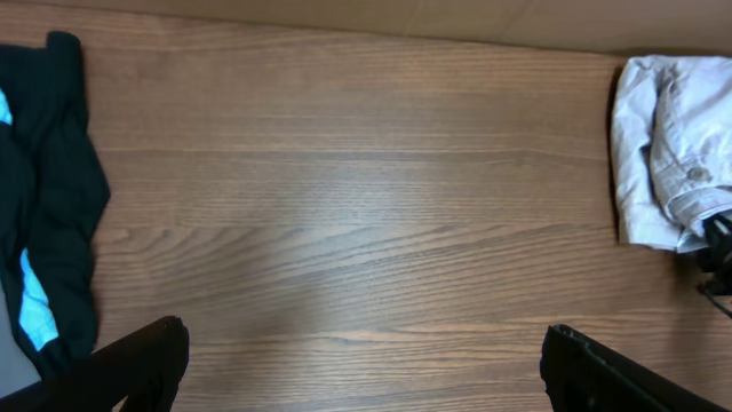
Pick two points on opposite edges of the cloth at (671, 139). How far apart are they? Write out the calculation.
Actual span ~ 26.3 cm
Edges: (671, 57), (671, 250)
Span in the image = 250 - 57 = 193 px
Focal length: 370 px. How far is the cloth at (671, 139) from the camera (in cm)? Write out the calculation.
Distance = focal length * actual span / span in the image = 370 * 26.3 / 193 = 50.4 cm
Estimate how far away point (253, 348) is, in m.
0.407
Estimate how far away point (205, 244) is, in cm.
41.3
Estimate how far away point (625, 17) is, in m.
0.489
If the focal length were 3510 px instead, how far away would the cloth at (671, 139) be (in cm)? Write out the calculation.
Distance = focal length * actual span / span in the image = 3510 * 26.3 / 193 = 478.3 cm
